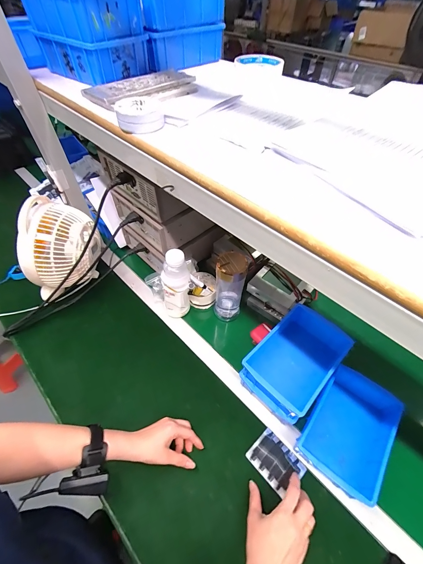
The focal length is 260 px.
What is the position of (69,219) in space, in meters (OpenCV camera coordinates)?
(-0.337, -0.146, 0.610)

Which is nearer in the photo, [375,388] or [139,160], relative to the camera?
[139,160]

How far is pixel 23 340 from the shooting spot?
0.62 metres

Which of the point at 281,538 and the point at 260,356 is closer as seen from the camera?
the point at 281,538

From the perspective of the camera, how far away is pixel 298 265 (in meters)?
0.28

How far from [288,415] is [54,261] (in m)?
0.61

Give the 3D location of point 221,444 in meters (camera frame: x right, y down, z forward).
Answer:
(0.020, 0.324, 0.511)

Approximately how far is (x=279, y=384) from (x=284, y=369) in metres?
0.04

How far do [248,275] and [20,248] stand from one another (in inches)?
21.29

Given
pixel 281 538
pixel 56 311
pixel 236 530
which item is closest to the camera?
pixel 281 538

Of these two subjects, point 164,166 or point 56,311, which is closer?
point 164,166

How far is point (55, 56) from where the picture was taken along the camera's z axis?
1.580 ft

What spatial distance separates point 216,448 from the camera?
506 millimetres

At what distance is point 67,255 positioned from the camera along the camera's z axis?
23.82 inches

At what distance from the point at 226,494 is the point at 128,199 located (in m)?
0.63

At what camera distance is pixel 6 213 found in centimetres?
98.0

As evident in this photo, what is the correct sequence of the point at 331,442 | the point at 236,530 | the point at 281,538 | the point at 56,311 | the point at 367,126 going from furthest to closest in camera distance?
the point at 56,311
the point at 331,442
the point at 236,530
the point at 281,538
the point at 367,126

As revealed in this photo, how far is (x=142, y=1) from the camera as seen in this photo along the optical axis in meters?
0.45

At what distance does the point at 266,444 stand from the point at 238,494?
0.325 feet

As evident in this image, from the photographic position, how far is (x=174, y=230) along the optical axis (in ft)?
2.08

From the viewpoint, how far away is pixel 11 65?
46.7 centimetres

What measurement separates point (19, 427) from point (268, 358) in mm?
426

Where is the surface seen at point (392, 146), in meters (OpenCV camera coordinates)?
(0.216, -0.161, 0.305)
